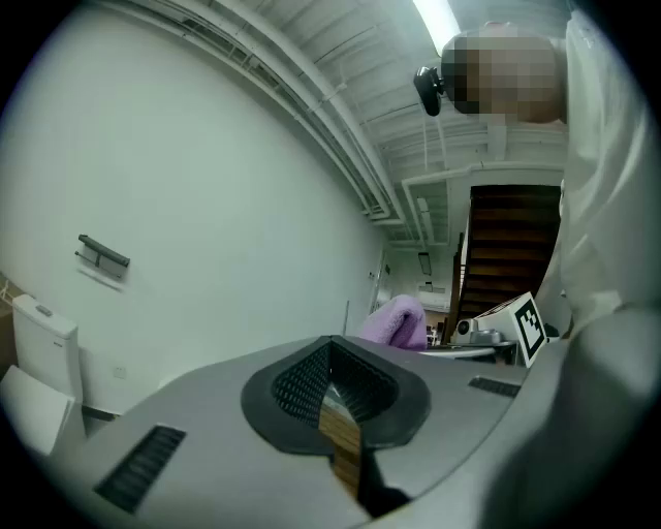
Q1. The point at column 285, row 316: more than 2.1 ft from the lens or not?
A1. yes

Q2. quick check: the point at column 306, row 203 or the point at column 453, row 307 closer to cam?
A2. the point at column 306, row 203

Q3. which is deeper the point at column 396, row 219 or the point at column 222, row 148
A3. the point at column 396, row 219

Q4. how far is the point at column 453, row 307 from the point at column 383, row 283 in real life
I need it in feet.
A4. about 4 ft

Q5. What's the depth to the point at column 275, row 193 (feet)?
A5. about 3 ft

